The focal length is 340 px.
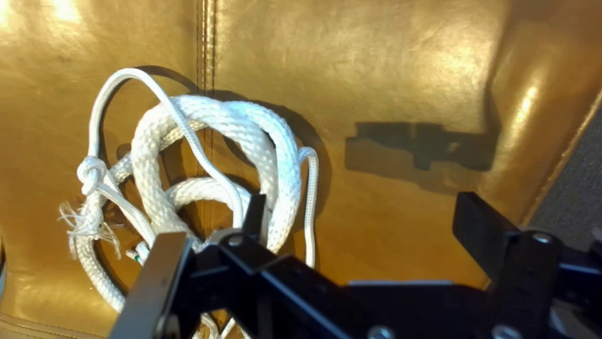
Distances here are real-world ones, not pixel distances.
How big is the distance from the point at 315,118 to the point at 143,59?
0.421ft

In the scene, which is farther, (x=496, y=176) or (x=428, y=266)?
(x=428, y=266)

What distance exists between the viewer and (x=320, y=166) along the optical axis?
0.24m

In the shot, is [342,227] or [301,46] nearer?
[301,46]

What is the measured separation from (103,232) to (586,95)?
357mm

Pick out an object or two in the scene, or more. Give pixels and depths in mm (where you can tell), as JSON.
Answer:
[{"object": "white rope", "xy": [200, 187]}, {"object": "knot", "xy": [92, 170], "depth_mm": 245}]

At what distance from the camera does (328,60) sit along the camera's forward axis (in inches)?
8.39

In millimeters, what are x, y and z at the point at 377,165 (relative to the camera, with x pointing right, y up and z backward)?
(51, 3, -229)

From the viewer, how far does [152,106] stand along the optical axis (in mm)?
251

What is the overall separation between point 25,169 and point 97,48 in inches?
5.70

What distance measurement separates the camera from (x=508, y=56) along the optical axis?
186 mm

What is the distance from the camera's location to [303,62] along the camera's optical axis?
0.22m

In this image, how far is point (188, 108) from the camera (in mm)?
220

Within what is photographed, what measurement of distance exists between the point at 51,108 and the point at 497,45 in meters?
0.32

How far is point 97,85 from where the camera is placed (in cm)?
26.0

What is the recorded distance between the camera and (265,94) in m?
0.23

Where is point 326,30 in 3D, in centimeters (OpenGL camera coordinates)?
(1.5, 8.4, -20.7)

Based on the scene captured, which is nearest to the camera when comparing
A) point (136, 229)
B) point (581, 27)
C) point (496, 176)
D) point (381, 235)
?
point (581, 27)
